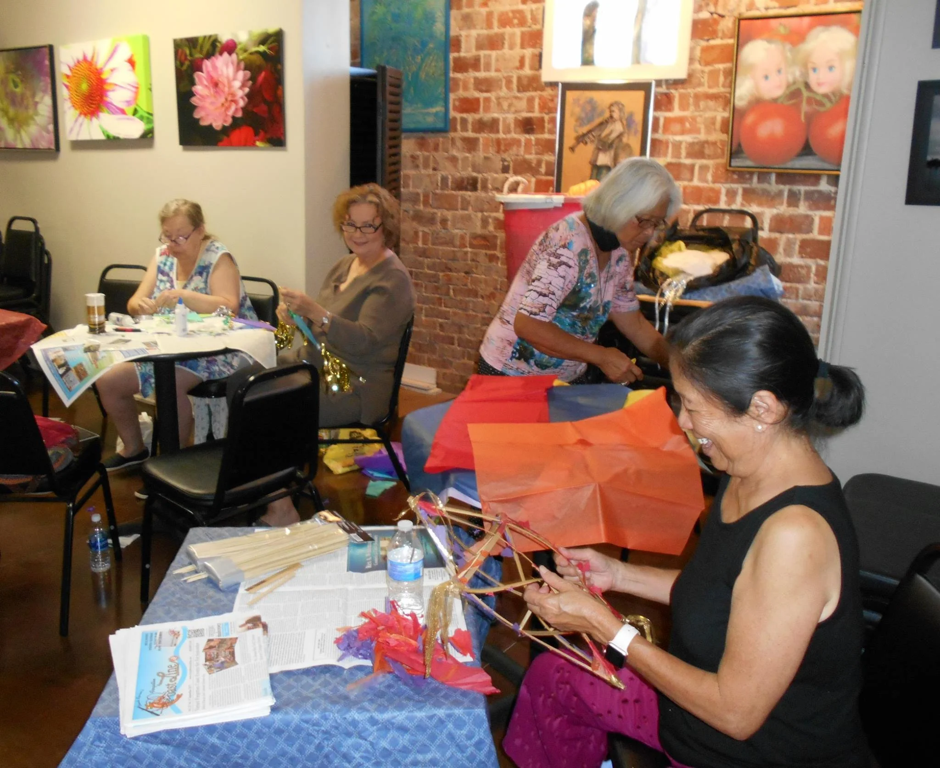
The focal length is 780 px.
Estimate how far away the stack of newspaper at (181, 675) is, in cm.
119.5
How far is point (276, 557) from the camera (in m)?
1.553
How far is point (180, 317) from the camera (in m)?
3.002
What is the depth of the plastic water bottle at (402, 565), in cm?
137.0
